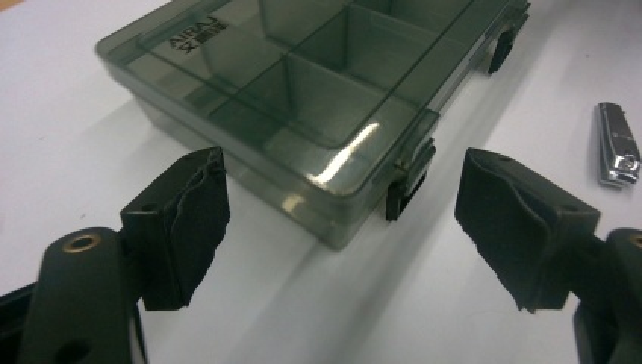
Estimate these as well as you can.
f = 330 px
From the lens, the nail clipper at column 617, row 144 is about 153 mm away.
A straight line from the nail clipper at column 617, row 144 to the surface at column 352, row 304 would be 145 mm long.
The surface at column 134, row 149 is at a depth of 169 mm.
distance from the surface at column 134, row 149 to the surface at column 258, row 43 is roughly 85 mm
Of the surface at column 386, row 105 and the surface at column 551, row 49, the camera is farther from the surface at column 551, row 49.
